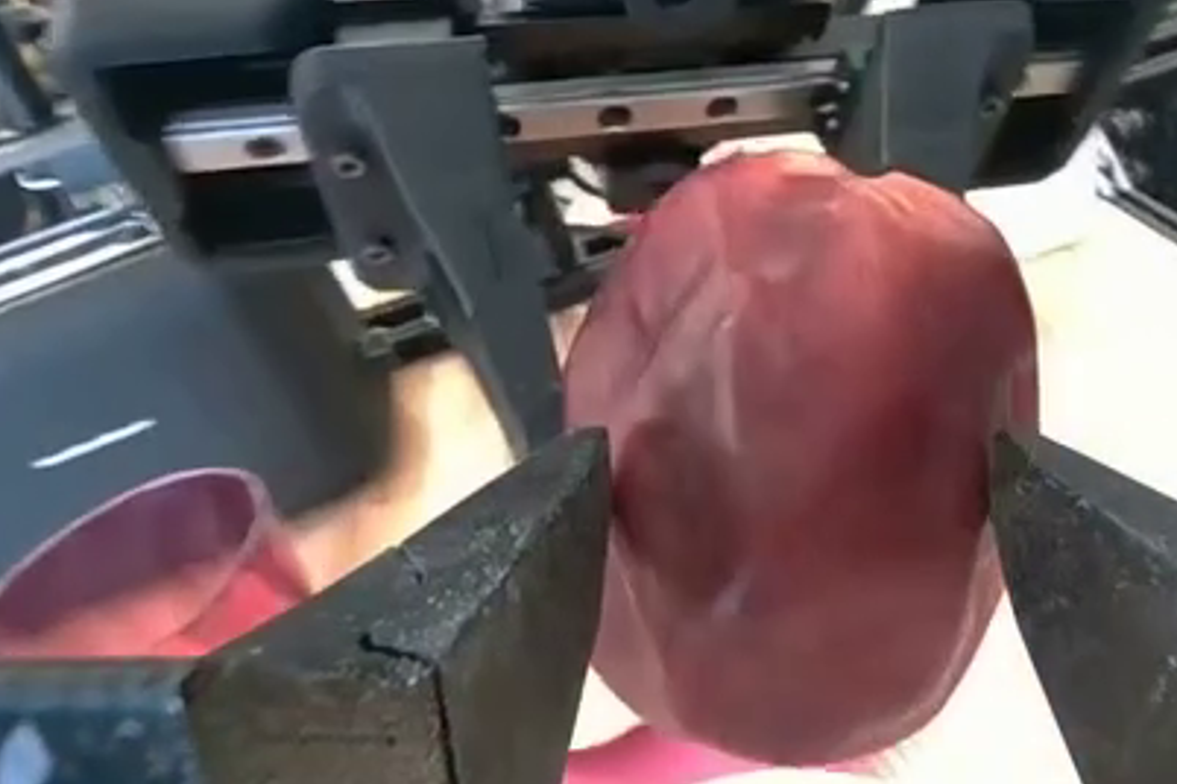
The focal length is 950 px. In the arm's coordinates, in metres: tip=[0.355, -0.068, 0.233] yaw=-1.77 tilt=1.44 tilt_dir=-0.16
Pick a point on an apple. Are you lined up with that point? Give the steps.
Apple: at (797, 440)
Spot straight below the gripper: (805, 466)
Gap right in the picture ≈ 0.001 m
Gap up in the picture ≈ -0.003 m
Picture right, in the arm's axes = (cos(yaw), sin(yaw)) = (cos(-1.77), sin(-1.77)) = (-0.198, -0.980)
Picture up, in the arm's axes = (-sin(yaw), cos(yaw)) = (0.980, -0.198)
Move = gap right × picture right + gap up × picture up = 0.001 × (-0.198, -0.980) + (-0.003) × (0.980, -0.198) = (-0.003, 0.000) m
New position = tip + move = (0.355, -0.068) + (-0.003, 0.000) = (0.352, -0.068) m
Length of the move = √((-0.003)² + 0.000²) = 0.003 m
Lined up (within 0.02 m)? 0.003 < 0.02, so yes
